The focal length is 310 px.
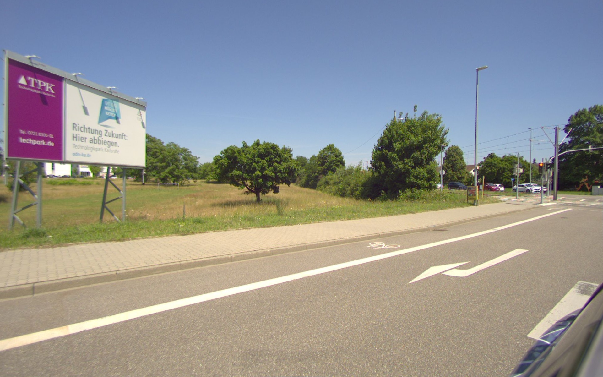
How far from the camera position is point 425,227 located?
11.2m

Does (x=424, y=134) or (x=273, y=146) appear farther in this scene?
(x=424, y=134)

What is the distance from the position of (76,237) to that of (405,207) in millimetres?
13900

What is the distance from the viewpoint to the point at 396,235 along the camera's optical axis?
9782 millimetres

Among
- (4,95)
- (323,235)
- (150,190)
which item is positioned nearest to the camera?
(323,235)

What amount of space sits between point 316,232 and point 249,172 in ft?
74.0

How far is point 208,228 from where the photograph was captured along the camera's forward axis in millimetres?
8764

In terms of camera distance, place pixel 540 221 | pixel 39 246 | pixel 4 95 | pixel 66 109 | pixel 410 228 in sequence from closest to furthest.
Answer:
1. pixel 39 246
2. pixel 410 228
3. pixel 4 95
4. pixel 540 221
5. pixel 66 109

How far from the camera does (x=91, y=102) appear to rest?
1578 centimetres

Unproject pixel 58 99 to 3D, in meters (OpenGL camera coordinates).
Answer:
(-10.75, 3.69, -14.03)

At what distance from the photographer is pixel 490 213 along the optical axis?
15741 mm

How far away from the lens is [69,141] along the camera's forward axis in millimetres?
14594

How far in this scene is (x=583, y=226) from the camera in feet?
38.1

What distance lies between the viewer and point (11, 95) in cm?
1212

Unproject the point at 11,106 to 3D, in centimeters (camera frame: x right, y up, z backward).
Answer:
(-1113, 293, -1212)

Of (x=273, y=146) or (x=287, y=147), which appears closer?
(x=273, y=146)

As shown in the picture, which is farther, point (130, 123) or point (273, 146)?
point (273, 146)

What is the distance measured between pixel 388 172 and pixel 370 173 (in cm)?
879

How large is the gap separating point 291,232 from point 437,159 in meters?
29.4

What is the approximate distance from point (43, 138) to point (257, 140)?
2117 cm

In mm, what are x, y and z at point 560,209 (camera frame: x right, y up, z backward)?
(15703, -1428, -18632)

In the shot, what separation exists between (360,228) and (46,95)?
1428 cm

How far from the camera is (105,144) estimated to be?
16.8 m
